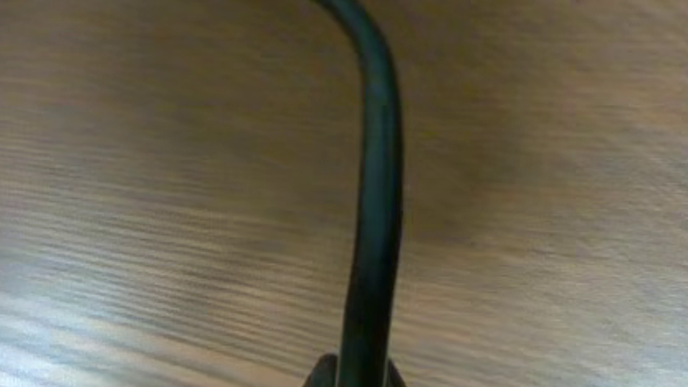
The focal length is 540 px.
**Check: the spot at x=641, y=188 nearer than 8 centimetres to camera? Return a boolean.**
false

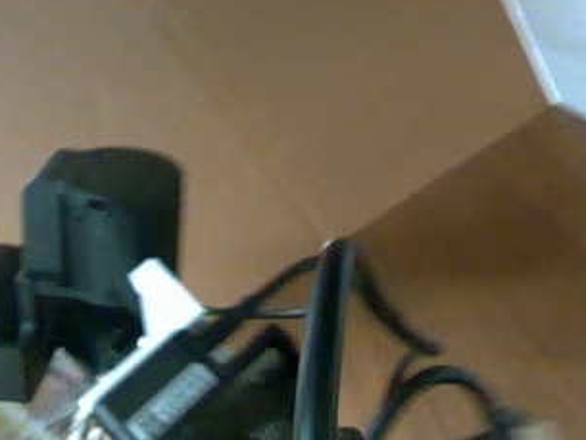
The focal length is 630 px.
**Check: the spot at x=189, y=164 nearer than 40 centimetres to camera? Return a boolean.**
false

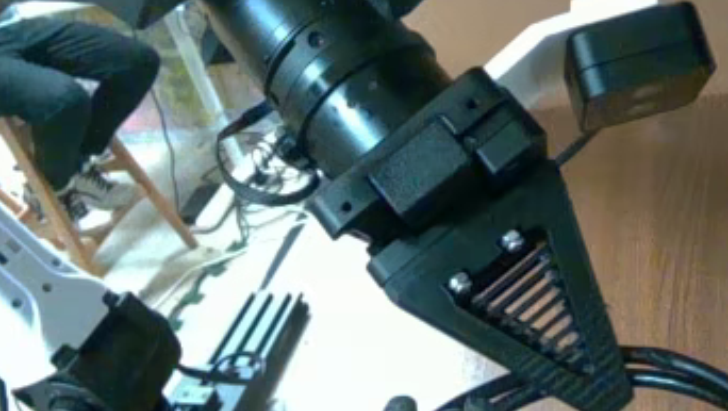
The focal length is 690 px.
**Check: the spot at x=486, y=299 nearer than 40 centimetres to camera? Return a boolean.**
true

